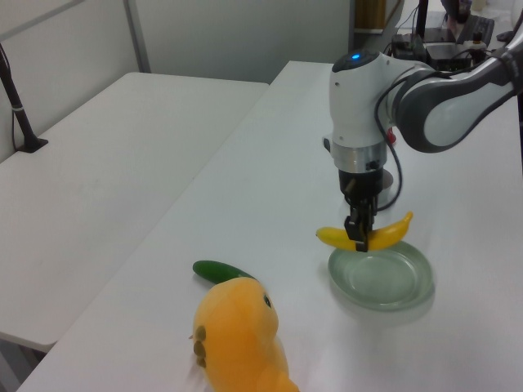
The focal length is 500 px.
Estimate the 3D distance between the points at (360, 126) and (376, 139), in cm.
3.5
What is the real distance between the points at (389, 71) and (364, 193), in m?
0.200
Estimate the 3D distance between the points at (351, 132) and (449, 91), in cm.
15.6
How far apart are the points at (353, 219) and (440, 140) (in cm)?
21.5
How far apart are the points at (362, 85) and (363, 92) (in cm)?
1.1
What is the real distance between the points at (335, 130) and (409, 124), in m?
0.134
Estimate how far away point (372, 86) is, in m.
0.721
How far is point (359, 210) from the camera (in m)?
0.838
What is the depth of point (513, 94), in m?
0.681
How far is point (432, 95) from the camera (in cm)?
66.3
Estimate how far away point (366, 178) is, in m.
0.807
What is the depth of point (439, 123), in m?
0.664
